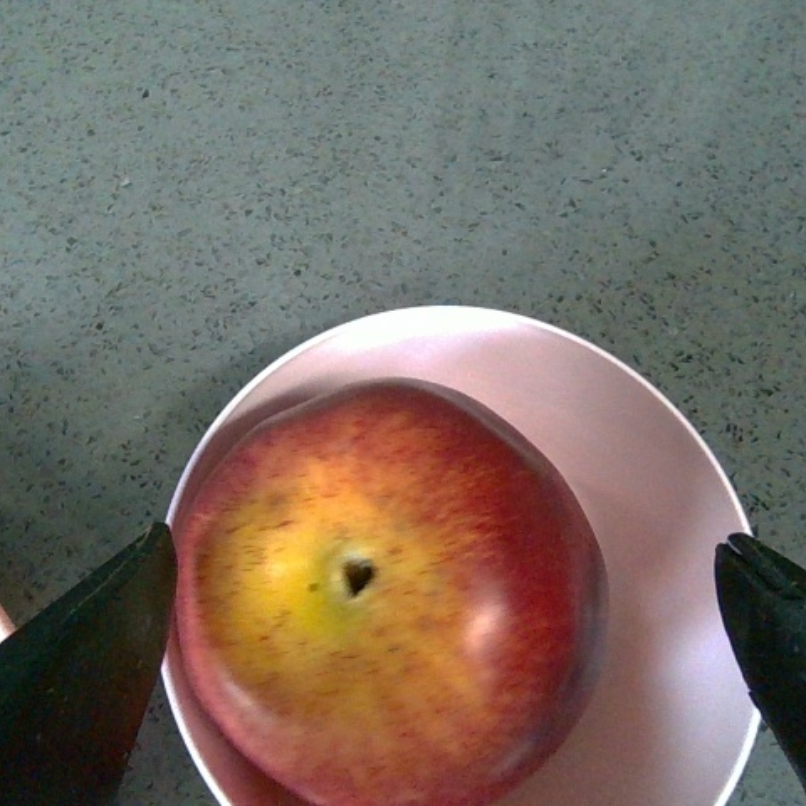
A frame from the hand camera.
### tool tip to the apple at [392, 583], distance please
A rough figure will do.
It's 1 cm.

